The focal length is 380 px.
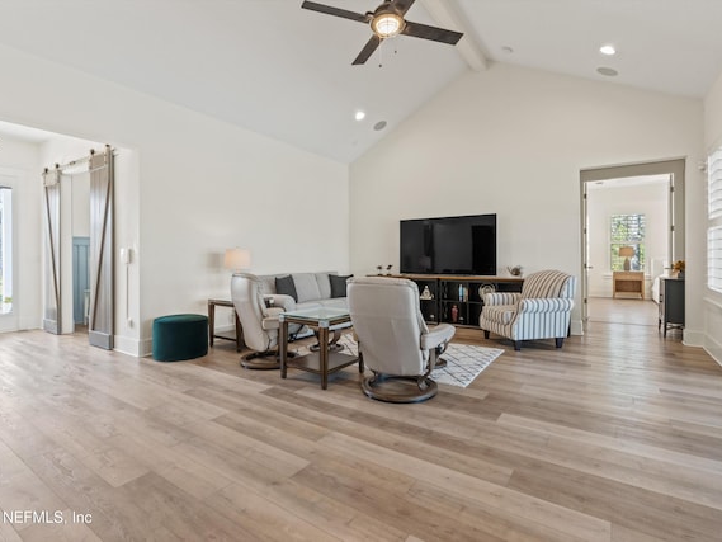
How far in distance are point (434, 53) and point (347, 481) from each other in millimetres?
5903

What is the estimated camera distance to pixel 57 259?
20.3 feet

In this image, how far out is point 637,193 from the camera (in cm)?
1017

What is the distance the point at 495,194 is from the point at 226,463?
5.79 metres

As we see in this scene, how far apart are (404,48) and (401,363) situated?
4510 mm

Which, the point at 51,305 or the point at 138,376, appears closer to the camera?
the point at 138,376

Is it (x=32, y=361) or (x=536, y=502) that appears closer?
(x=536, y=502)

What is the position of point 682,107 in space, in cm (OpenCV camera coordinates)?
(422, -215, 509)

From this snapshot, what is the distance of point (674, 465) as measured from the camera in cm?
217

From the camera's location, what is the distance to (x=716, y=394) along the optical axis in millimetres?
3261

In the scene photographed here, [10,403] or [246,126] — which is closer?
[10,403]

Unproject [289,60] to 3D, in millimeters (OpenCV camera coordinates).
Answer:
(-899, -2667, 4864)

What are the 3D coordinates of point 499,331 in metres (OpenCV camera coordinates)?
(1.83, 0.80, 5.10)

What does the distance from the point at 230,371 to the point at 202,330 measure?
843 millimetres

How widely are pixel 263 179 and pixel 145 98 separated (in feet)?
6.60

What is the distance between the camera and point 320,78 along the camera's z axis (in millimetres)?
5378

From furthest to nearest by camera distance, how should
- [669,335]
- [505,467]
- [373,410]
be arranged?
[669,335]
[373,410]
[505,467]

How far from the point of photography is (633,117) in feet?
17.7

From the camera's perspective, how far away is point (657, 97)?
523cm

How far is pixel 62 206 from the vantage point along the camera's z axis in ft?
20.1

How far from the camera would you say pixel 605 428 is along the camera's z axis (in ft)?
8.63

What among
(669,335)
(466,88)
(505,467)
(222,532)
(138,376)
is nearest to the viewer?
(222,532)

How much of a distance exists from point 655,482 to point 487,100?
604cm
